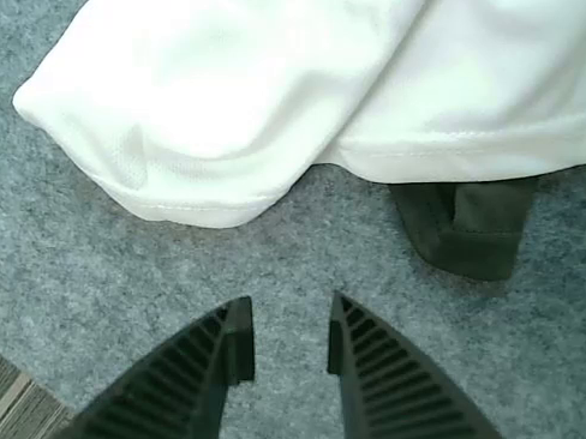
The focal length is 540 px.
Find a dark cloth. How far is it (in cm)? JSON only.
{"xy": [465, 228], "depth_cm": 18.6}
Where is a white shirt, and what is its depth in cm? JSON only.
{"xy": [358, 40], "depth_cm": 15.5}
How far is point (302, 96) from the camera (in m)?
0.17
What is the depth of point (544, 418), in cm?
20.1
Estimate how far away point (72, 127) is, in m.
0.18
